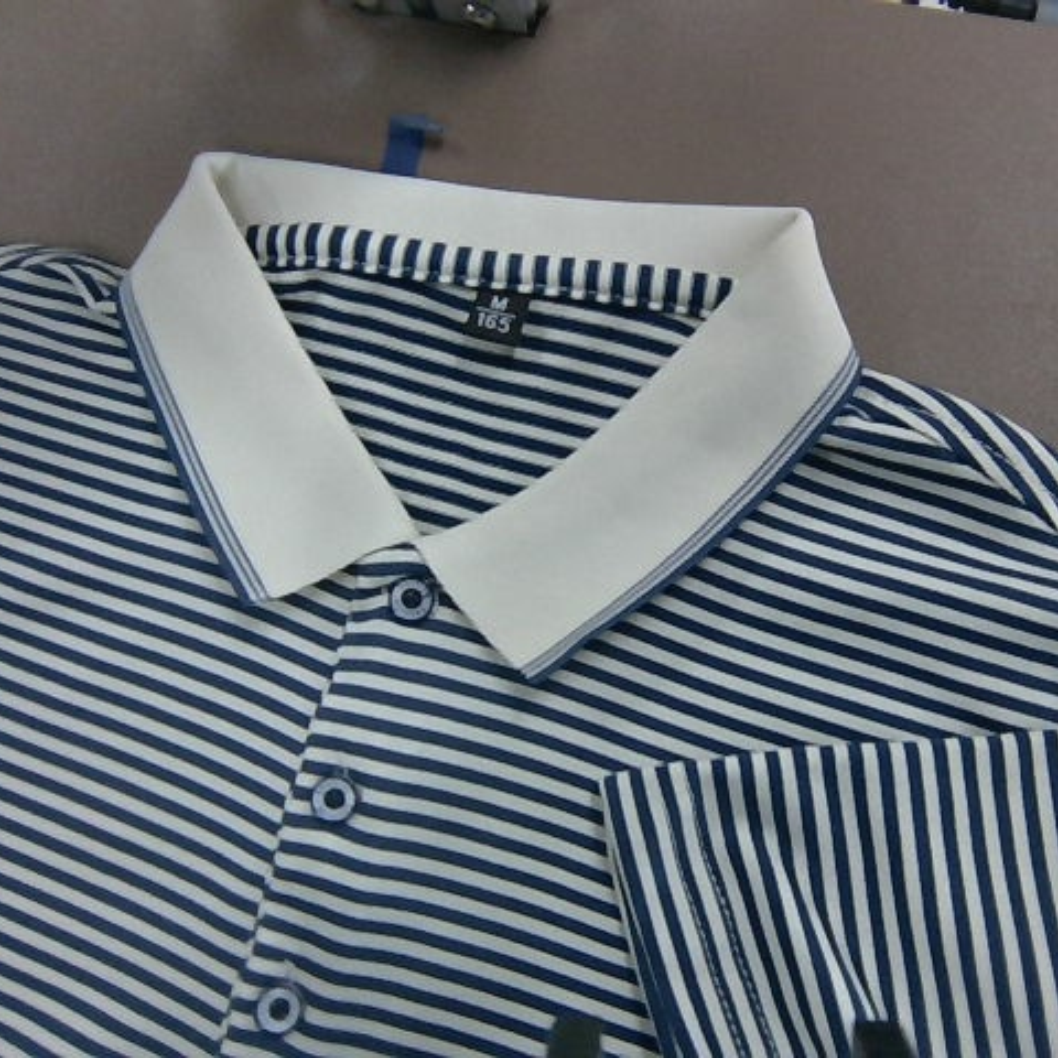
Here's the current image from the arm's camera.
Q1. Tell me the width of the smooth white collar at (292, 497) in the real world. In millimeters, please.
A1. 110 mm

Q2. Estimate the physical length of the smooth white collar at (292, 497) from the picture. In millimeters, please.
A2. 164 mm

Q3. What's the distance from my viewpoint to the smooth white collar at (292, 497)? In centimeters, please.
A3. 25.4 cm

